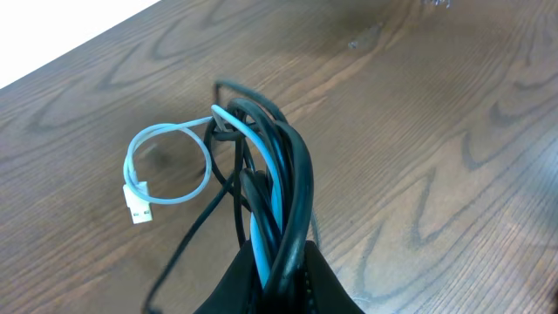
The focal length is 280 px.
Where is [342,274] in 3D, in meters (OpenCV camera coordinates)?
(0.073, 0.140, 0.338)

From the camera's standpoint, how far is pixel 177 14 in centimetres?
49.8

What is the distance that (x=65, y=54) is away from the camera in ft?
1.52

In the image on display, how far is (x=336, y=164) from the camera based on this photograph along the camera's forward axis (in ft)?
1.28

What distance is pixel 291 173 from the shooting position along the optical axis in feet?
0.30

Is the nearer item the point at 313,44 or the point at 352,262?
the point at 352,262

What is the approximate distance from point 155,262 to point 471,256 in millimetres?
387

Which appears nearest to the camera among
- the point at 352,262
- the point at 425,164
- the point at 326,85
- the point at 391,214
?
the point at 352,262

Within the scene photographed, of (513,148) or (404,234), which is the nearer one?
(404,234)

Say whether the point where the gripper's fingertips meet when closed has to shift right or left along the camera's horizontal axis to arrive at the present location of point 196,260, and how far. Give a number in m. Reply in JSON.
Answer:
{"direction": "left", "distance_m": 0.102}

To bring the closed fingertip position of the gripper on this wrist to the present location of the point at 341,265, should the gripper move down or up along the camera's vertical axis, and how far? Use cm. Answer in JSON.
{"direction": "down", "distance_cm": 9.7}

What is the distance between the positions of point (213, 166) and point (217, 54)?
19.6cm

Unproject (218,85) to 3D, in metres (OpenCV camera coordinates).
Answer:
(-0.098, -0.111, 0.440)

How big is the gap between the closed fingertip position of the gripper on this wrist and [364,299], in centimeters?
28.5

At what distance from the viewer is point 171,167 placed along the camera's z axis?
0.39 m

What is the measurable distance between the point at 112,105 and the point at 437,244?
1.617 ft

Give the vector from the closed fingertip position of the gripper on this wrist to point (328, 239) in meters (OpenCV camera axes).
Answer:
(0.060, 0.069, 0.258)

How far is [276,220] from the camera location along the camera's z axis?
0.09 metres

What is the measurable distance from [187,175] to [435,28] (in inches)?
18.89

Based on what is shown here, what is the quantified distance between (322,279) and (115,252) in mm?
362

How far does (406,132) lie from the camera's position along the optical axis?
411 mm

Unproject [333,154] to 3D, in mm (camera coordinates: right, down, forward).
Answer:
(73, -3, 398)

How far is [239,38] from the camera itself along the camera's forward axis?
477mm

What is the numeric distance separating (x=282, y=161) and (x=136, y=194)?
1.104 ft

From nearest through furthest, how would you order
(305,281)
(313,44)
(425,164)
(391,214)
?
1. (305,281)
2. (391,214)
3. (425,164)
4. (313,44)

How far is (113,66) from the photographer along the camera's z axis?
454 mm

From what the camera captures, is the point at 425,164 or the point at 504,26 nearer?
the point at 425,164
